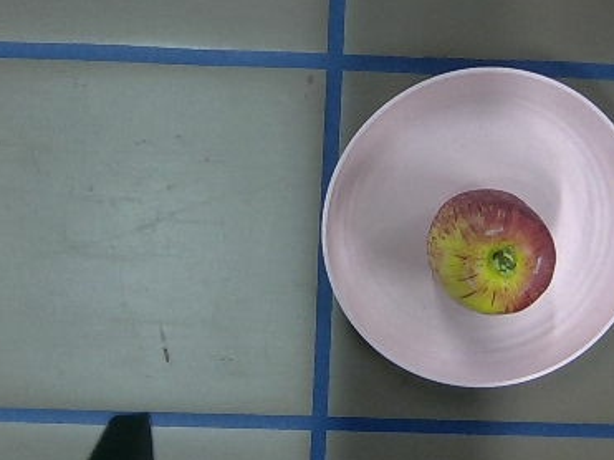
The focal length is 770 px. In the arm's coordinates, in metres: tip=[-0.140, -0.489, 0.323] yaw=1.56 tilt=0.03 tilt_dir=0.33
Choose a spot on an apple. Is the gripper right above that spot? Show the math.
Apple: pixel (492, 253)
Where the gripper would land: (337, 180)
Error right in the image ≈ 0.083 m
Error up in the image ≈ -0.034 m
Image right, in the arm's axes = (cos(yaw), sin(yaw)) = (cos(1.56), sin(1.56)) = (0.011, 1.000)
Image up, in the arm's axes = (-sin(yaw), cos(yaw)) = (-1.000, 0.011)
Move = error right · image right + error up · image up = 0.083 · (0.011, 1.000) + (-0.034) · (-1.000, 0.011) = (0.035, 0.083) m
Goal = tip + move = (-0.140, -0.489) + (0.035, 0.083) = (-0.105, -0.406) m
Length of the move = √(0.035² + 0.083²) = 0.090 m
Lined up (within 0.02 m)? 0.090 ≥ 0.02, so no
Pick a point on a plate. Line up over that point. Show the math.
Plate: pixel (510, 129)
Where the gripper would land: (337, 180)
Error right in the image ≈ 0.110 m
Error up in the image ≈ 0.027 m
Image right, in the arm's axes = (cos(yaw), sin(yaw)) = (cos(1.56), sin(1.56)) = (0.011, 1.000)
Image up, in the arm's axes = (-sin(yaw), cos(yaw)) = (-1.000, 0.011)
Move = error right · image right + error up · image up = 0.110 · (0.011, 1.000) + 0.027 · (-1.000, 0.011) = (-0.026, 0.110) m
Goal = tip + move = (-0.140, -0.489) + (-0.026, 0.110) = (-0.166, -0.379) m
Length of the move = √((-0.026)² + 0.110²) = 0.113 m
Lined up to begin with (within 0.02 m)? 0.113 ≥ 0.02, so no
